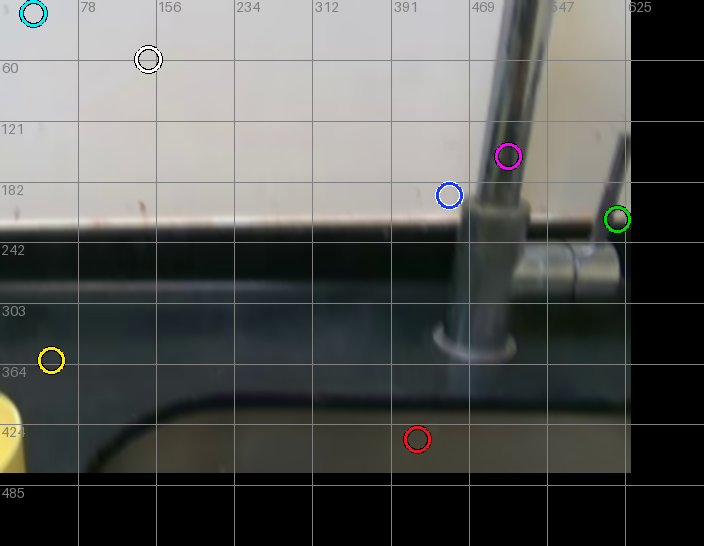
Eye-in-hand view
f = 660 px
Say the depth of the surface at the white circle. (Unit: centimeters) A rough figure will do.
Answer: About 46 centimetres.
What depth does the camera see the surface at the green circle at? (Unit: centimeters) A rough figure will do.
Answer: About 52 centimetres.
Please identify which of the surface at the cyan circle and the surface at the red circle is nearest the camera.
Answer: The surface at the red circle.
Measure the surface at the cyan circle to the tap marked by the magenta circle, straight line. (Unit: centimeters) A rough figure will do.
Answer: About 32 centimetres.
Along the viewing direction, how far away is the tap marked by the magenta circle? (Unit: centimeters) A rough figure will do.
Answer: About 39 centimetres.
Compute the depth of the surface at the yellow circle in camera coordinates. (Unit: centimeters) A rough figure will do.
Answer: About 40 centimetres.
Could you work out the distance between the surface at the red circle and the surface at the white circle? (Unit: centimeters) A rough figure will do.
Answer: About 30 centimetres.
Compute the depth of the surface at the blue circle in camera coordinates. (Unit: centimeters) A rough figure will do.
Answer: About 51 centimetres.
